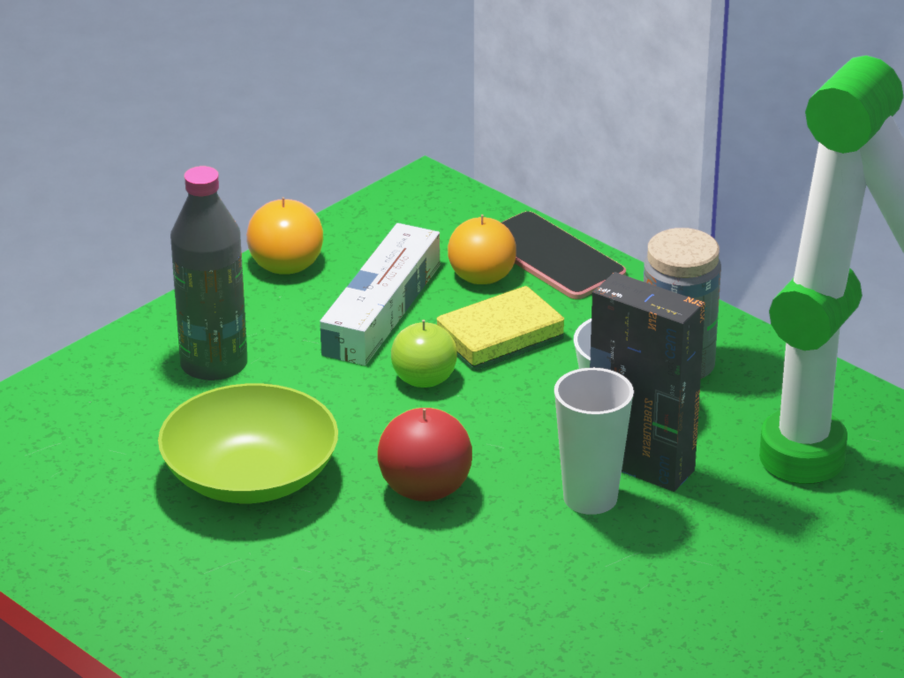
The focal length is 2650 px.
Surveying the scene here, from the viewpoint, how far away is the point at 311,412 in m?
2.358

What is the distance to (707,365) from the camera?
8.004 feet

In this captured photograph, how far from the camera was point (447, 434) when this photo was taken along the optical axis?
89.19 inches

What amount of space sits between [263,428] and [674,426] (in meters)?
0.373

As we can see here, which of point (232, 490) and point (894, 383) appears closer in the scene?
point (232, 490)

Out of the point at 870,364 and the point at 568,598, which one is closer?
the point at 568,598

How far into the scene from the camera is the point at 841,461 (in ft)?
7.623

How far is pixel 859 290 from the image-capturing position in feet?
7.403

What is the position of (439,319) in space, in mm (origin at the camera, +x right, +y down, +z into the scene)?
(-12, -19, 2492)

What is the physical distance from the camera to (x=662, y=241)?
2400mm

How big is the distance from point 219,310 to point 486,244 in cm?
28.6

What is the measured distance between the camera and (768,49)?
488.5 centimetres

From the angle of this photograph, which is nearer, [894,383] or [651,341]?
[651,341]

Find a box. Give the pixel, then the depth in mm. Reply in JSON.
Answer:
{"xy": [380, 294], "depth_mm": 2498}

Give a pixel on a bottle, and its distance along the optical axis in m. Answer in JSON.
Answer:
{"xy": [208, 282], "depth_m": 2.392}

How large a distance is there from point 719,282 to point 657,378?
0.180 m

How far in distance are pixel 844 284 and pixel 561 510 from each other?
311 mm

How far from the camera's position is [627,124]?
3912mm

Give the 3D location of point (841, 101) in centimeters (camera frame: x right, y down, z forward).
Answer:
(30.9, -18.8, 210.0)
